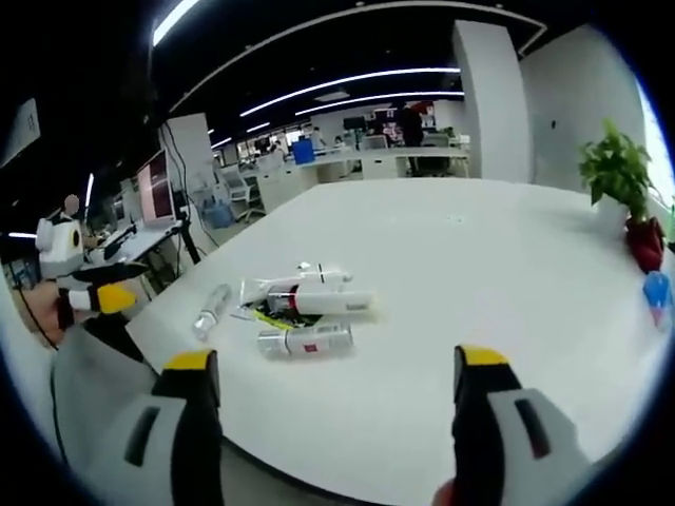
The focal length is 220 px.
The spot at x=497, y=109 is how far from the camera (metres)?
1.59 metres
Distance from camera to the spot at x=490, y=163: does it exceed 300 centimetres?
no
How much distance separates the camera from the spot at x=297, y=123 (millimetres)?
5260 millimetres
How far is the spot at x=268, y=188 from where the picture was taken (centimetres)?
294 centimetres
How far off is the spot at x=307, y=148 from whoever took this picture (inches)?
110 inches
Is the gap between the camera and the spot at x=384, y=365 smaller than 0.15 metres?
no
